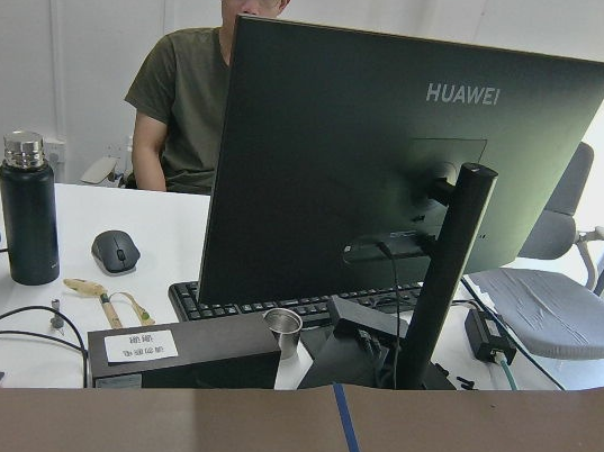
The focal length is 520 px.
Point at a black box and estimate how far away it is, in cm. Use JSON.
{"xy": [231, 352], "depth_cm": 64.1}
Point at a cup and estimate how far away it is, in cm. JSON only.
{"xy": [284, 322], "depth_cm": 75.7}
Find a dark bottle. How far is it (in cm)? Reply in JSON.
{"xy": [26, 172], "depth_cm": 71.6}
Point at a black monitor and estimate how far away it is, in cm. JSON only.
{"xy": [348, 121], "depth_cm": 52.5}
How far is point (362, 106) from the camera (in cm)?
52.2
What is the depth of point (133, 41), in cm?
209.6
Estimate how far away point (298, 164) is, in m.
0.533
